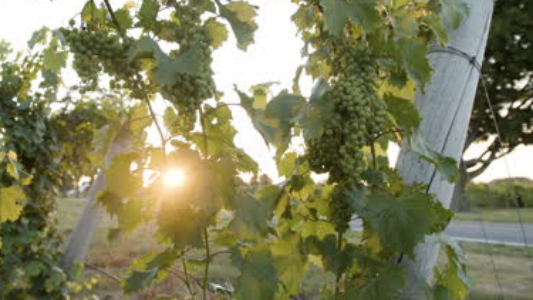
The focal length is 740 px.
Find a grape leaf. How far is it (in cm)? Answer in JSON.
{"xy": [398, 218], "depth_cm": 107.9}
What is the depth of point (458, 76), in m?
1.367
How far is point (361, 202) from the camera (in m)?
1.110
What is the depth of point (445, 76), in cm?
136.7
